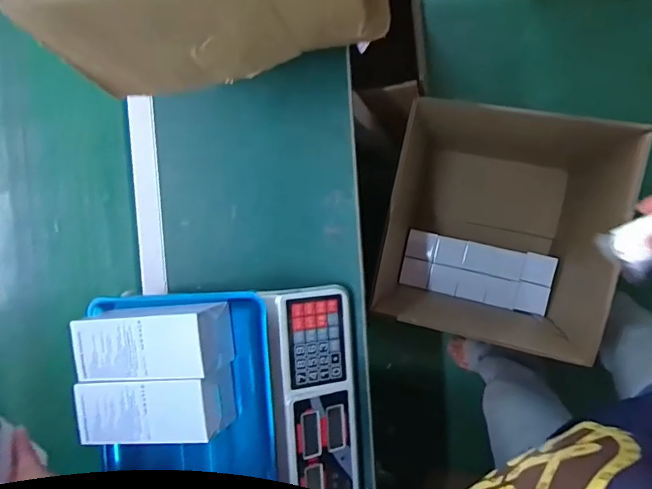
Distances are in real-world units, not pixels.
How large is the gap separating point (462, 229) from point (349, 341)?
2.803ft

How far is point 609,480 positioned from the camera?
0.260 metres

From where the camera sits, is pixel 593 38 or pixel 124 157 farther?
pixel 593 38

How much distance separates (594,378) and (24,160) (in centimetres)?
113.0

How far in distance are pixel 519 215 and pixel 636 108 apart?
0.432m

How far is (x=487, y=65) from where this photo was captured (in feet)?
4.429

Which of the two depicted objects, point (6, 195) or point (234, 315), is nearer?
point (234, 315)

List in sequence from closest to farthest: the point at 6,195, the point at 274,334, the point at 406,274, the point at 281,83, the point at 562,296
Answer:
the point at 274,334, the point at 281,83, the point at 6,195, the point at 562,296, the point at 406,274

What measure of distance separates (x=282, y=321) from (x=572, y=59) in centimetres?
115.4

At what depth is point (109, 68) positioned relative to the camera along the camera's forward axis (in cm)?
54.2

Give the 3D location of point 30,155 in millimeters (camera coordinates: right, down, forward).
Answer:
(-479, -144, 790)

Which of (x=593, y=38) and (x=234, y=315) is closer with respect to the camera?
(x=234, y=315)

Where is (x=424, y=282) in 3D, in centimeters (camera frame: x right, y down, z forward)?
(26.5, 10.2, 124.0)

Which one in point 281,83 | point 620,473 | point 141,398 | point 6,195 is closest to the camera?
point 620,473

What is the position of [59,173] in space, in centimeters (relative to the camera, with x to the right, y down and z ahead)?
(-43.0, -11.6, 78.7)

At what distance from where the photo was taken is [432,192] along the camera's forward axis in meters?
1.359

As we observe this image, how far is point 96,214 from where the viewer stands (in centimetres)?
80.0

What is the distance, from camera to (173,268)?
724 millimetres

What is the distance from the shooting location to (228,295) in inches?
22.65

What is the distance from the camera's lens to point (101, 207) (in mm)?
796

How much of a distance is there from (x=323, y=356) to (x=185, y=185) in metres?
0.322

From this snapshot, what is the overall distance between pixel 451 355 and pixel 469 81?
32.44 inches

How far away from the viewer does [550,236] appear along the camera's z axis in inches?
50.42
